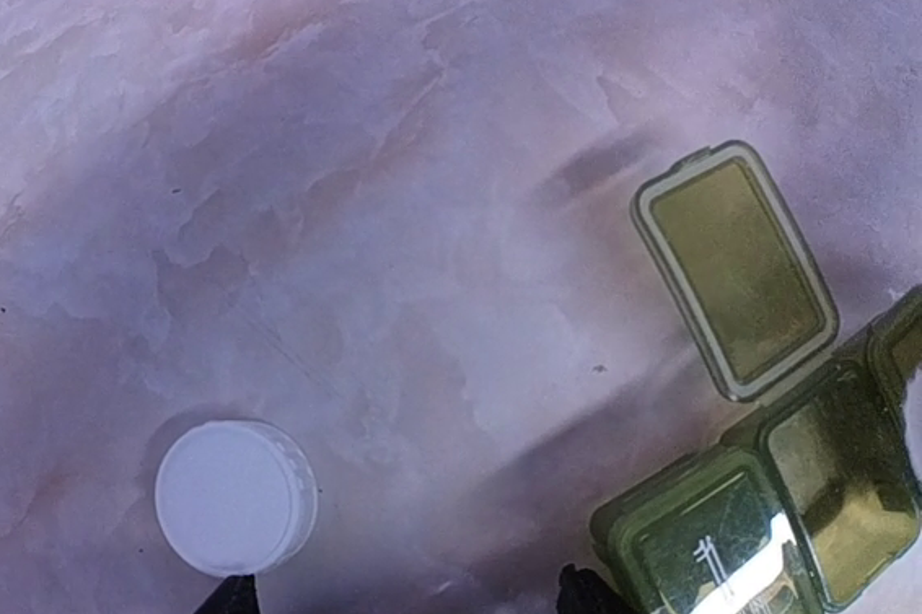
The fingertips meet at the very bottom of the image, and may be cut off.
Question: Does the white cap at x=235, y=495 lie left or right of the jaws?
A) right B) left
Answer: B) left

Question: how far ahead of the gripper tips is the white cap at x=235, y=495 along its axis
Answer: 1.5 cm

